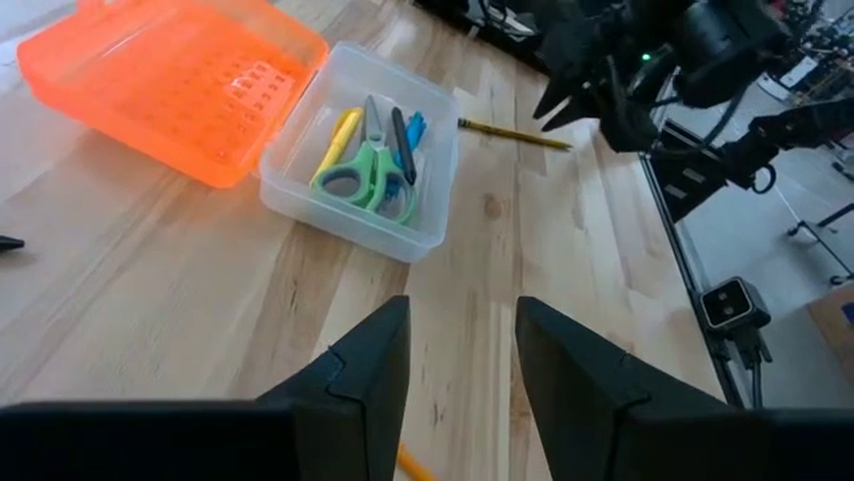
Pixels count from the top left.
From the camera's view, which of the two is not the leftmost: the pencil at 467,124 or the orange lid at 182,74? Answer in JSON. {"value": "the pencil"}
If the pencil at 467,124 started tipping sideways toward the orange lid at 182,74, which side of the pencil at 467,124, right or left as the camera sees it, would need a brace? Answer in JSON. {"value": "left"}
